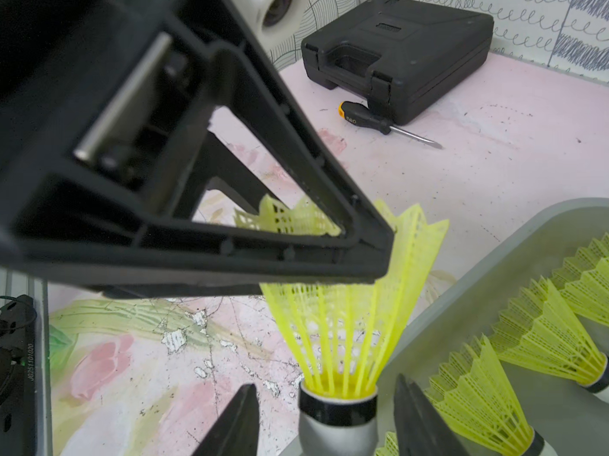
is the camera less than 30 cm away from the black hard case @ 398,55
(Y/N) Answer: N.
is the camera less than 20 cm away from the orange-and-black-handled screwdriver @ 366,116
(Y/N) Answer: N.
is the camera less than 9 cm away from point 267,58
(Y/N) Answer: Y.
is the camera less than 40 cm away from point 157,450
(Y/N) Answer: Y.
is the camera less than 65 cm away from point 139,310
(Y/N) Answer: Y.
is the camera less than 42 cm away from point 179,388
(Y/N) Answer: Y.
